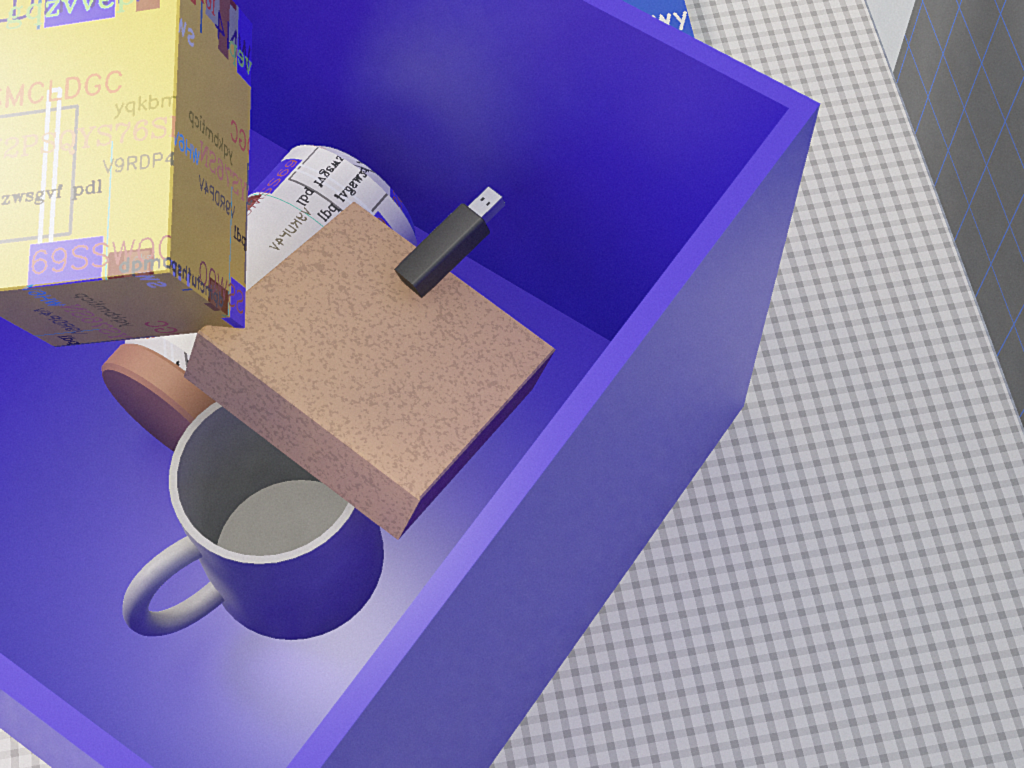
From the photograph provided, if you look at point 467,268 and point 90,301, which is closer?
point 90,301

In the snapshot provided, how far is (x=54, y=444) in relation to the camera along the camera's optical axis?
2.346ft

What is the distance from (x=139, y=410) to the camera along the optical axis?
68.7cm

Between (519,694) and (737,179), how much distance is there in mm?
225

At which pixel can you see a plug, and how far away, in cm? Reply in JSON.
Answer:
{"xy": [449, 243], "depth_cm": 62.2}

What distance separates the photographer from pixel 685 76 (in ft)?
1.798

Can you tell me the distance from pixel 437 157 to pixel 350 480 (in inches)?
6.96

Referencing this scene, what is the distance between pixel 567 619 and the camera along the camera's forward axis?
62.5 cm

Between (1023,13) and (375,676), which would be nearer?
(375,676)

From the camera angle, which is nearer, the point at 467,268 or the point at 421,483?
the point at 421,483

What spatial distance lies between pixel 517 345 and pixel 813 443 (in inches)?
6.29

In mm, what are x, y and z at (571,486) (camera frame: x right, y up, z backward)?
(19, -33, -509)

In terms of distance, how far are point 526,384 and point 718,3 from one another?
30.0cm

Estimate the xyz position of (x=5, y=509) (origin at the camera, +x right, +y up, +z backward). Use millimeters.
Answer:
(-221, -55, -701)

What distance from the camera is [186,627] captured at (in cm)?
67.4

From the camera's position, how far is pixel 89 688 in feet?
2.174

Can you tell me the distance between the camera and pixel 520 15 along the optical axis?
0.579 metres

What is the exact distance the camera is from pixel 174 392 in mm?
649
